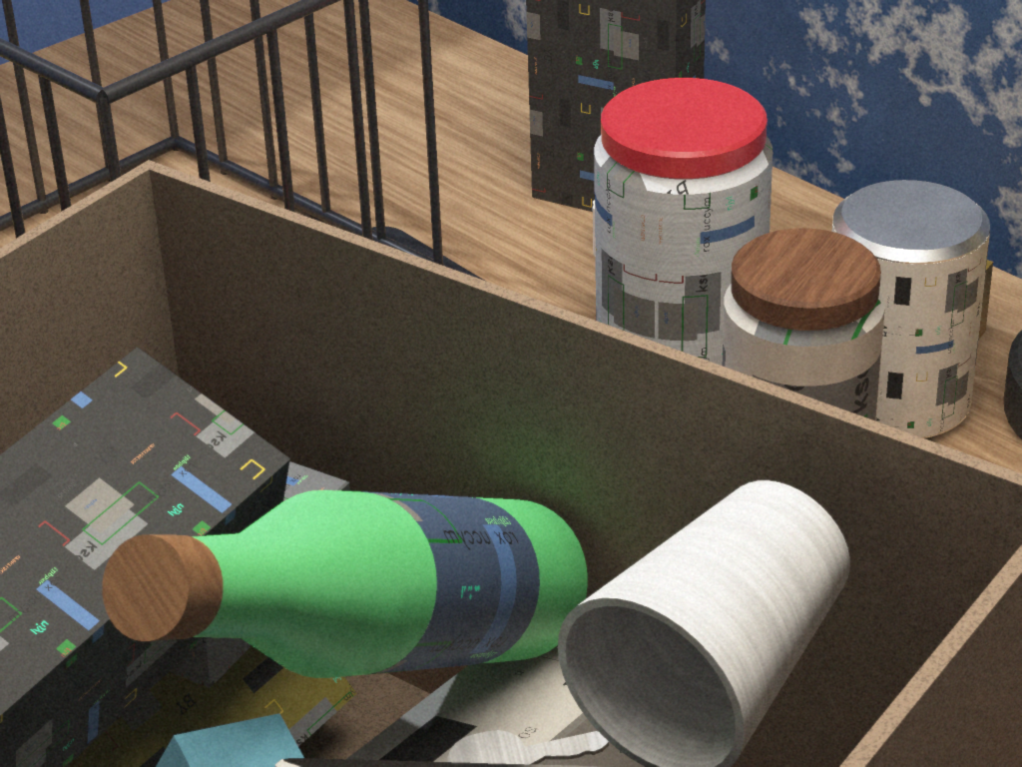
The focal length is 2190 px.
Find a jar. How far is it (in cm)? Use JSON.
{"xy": [677, 207], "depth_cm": 105.4}
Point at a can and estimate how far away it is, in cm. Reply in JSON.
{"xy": [923, 297], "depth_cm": 102.5}
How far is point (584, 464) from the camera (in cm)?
80.6
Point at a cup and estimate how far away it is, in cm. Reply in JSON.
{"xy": [723, 603], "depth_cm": 65.8}
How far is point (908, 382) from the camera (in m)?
1.053
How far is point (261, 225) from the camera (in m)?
0.850
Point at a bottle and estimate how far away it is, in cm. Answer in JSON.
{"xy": [360, 582], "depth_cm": 67.7}
